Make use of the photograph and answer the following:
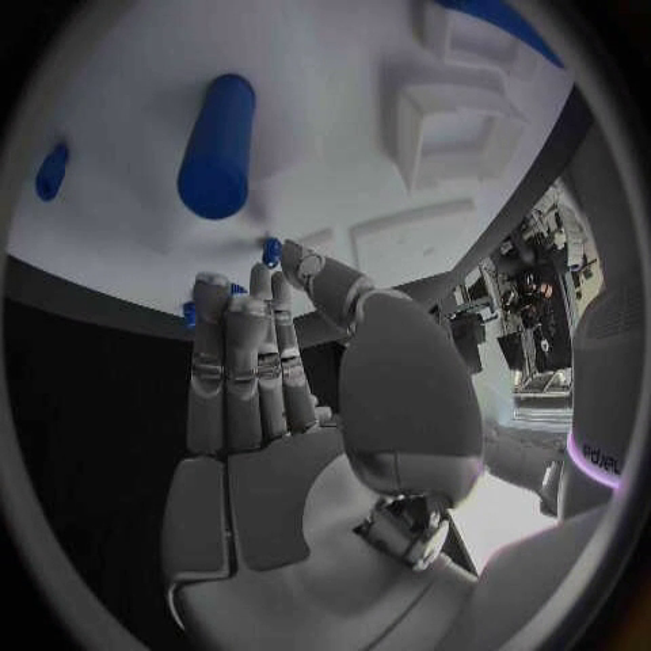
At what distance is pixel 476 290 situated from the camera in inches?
42.00

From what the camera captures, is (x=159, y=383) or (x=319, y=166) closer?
(x=319, y=166)

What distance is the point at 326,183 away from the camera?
9.5 centimetres

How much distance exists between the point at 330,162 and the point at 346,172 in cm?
1.2

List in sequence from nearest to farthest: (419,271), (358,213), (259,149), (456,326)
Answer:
(259,149) < (358,213) < (419,271) < (456,326)

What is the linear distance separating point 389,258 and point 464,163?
0.363 feet

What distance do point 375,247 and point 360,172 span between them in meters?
0.070

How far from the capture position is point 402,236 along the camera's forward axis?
0.470 feet

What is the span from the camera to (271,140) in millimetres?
64

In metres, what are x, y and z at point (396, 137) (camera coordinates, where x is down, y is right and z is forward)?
(-0.075, 0.038, 0.069)

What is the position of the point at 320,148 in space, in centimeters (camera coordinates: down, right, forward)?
(-6.8, 0.0, 7.4)

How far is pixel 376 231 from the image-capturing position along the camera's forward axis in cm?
13.3

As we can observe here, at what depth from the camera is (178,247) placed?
0.341 ft

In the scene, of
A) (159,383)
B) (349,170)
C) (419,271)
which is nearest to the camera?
(349,170)

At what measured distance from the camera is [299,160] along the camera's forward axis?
0.078m

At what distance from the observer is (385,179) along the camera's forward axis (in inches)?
3.81

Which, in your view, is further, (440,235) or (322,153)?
(440,235)

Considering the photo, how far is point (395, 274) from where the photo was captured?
22.8 cm

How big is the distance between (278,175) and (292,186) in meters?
0.011

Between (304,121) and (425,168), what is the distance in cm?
6.8

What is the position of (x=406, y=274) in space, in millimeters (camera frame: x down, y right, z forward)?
(-54, 118, 234)

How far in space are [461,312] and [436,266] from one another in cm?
116.8

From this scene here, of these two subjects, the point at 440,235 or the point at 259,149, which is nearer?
the point at 259,149
